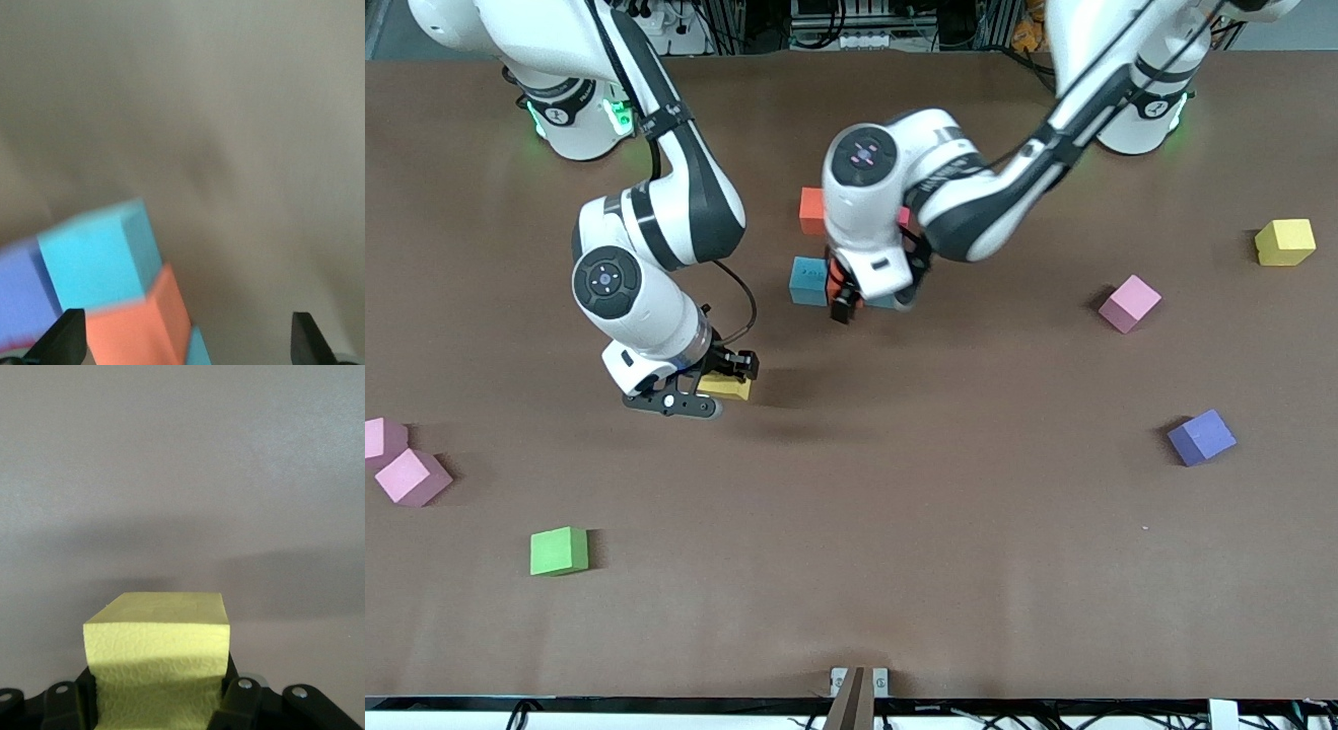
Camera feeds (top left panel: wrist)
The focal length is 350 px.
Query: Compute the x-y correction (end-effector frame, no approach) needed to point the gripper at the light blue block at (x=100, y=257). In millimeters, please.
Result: left 64 mm, up 16 mm
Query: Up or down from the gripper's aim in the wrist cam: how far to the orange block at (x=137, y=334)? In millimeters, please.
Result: down 38 mm
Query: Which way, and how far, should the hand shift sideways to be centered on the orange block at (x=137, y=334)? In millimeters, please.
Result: left 41 mm
